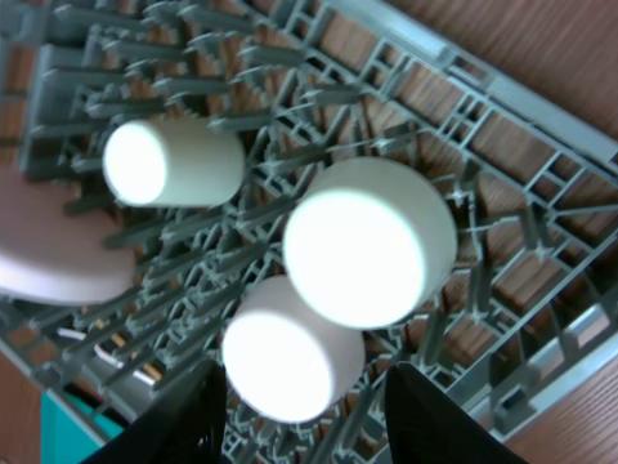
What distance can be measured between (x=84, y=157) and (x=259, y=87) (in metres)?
0.17

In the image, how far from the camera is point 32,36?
35.1cm

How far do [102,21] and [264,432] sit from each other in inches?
16.79

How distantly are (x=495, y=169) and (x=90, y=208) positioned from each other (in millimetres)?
359

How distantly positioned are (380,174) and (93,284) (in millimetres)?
235

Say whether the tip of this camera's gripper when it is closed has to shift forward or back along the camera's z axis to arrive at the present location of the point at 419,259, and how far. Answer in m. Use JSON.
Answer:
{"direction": "forward", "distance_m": 0.157}

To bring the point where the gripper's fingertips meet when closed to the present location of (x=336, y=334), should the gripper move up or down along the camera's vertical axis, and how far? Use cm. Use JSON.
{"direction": "down", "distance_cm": 4.0}

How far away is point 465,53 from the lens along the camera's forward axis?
20.6cm

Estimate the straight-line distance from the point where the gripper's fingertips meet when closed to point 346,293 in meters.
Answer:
0.18

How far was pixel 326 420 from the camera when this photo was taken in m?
0.42

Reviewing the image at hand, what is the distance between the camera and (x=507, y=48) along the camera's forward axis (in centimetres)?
27.8

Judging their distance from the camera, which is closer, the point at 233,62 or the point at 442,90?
the point at 442,90

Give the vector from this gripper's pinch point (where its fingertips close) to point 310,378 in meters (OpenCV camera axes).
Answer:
(0.003, 0.073, 0.212)

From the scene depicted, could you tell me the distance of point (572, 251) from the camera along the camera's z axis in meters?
0.29

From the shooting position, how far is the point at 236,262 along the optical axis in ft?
1.27

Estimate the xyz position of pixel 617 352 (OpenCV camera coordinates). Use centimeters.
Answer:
(15.9, 6.2, 21.6)

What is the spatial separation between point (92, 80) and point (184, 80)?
12.7 centimetres

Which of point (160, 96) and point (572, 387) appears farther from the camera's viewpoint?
point (160, 96)

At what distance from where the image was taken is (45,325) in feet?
1.62

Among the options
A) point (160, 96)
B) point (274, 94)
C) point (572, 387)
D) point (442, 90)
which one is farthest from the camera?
point (160, 96)

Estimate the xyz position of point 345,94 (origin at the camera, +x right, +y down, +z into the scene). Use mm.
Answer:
(27, -103, 314)

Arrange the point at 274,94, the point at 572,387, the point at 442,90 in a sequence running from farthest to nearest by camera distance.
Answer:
the point at 274,94 > the point at 442,90 > the point at 572,387

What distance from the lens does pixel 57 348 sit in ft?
1.59

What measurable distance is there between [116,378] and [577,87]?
489mm

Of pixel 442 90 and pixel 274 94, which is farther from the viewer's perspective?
pixel 274 94

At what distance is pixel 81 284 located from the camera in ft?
1.03

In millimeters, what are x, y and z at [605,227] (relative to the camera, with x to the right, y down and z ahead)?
(197, -3, 277)
